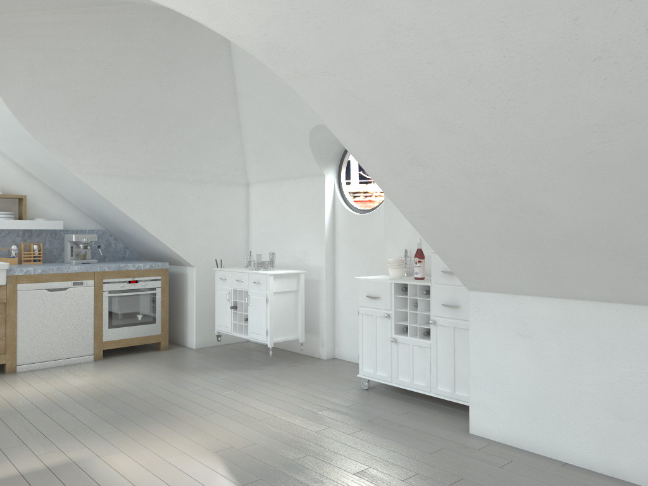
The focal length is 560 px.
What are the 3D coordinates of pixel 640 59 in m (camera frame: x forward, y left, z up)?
(1.72, -0.97, 0.51)

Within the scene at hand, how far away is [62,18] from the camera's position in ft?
12.7

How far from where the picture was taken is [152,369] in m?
5.28

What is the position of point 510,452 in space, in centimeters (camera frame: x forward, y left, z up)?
(326, -109, -132)

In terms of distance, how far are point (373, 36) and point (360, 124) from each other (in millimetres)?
566

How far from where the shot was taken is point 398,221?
196 inches

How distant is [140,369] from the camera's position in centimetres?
530

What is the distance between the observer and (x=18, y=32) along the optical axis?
3.88 meters

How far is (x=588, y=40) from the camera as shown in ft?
5.74

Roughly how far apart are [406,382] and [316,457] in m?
1.24

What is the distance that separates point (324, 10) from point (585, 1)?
3.05ft

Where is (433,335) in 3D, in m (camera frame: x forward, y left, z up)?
(4.04, -0.79, -0.79)

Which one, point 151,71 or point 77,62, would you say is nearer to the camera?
point 77,62

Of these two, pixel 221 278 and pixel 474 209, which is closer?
pixel 474 209

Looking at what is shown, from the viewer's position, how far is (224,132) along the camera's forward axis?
5830mm

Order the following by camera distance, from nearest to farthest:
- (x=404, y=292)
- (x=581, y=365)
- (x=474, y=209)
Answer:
(x=474, y=209) < (x=581, y=365) < (x=404, y=292)

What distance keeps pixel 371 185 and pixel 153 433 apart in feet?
129

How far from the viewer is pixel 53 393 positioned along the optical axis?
4503mm

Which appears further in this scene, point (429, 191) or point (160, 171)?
point (160, 171)

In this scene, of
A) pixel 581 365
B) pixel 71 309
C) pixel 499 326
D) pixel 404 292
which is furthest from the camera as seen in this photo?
pixel 71 309

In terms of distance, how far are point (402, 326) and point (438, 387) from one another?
0.57 meters

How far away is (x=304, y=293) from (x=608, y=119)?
3968 millimetres

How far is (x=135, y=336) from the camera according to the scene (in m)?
5.95
